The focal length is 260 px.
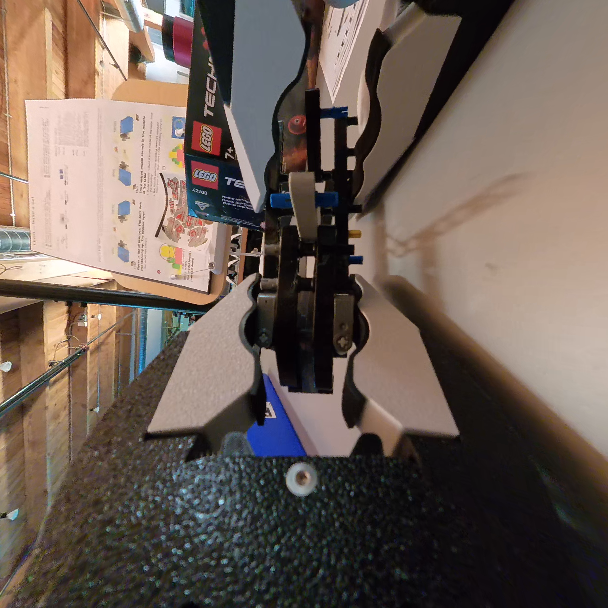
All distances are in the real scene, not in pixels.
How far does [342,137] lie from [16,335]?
17.129 feet

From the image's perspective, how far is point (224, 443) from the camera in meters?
0.064

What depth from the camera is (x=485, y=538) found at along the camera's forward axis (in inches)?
1.69

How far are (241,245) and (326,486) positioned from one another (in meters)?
1.743

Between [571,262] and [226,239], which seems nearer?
[571,262]

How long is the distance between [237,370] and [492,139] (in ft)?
0.381

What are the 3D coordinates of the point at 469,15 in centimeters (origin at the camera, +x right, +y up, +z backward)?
(5.7, 9.9, -8.8)

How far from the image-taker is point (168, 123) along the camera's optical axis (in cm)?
40.7

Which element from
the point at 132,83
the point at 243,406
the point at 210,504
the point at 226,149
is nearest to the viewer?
the point at 210,504

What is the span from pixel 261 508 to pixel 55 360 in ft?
19.390

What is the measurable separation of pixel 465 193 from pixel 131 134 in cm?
53.1

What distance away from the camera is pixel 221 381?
7.4 centimetres

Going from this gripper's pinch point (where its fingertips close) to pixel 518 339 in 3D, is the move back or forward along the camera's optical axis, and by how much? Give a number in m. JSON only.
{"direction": "back", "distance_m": 0.077}

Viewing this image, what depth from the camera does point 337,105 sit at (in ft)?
0.768

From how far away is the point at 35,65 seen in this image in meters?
3.066

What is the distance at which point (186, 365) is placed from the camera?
79 mm

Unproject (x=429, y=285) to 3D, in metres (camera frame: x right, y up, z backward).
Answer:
(0.054, 0.008, -0.110)

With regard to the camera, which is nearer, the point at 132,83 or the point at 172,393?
the point at 172,393

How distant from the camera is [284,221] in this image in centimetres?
16.0

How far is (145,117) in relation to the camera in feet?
1.354

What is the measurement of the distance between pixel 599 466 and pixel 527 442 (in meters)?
0.014

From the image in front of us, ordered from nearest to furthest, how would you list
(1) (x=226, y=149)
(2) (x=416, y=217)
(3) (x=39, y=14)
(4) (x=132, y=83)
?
1. (2) (x=416, y=217)
2. (1) (x=226, y=149)
3. (4) (x=132, y=83)
4. (3) (x=39, y=14)

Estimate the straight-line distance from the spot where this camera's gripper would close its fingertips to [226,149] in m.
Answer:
0.231

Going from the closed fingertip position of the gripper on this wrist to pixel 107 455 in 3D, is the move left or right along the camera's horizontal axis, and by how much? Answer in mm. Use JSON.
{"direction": "left", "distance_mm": 44}

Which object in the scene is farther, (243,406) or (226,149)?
(226,149)

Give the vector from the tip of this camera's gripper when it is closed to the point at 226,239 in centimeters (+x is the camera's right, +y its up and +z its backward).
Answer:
(-12.8, 9.2, -26.9)

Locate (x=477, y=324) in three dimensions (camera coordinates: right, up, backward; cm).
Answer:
(6.0, -0.7, -8.8)
